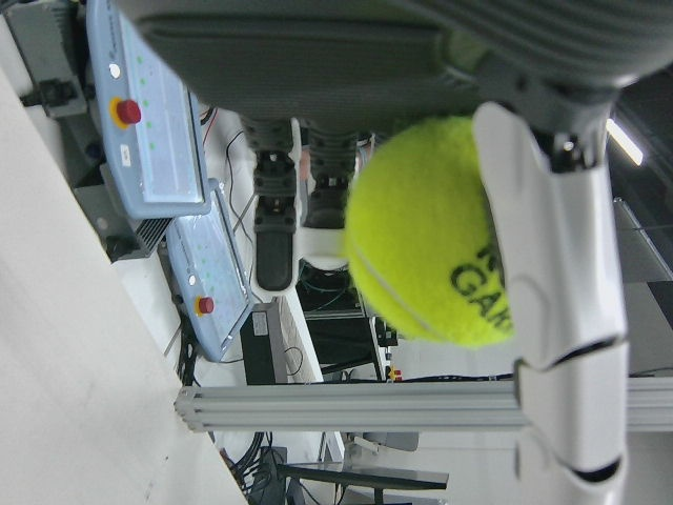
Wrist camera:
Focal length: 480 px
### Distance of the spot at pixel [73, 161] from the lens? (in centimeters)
56.4

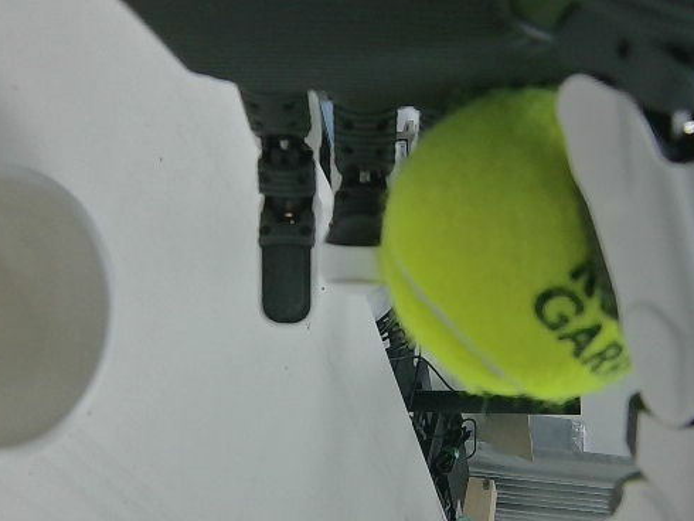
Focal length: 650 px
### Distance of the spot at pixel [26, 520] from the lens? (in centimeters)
35.0

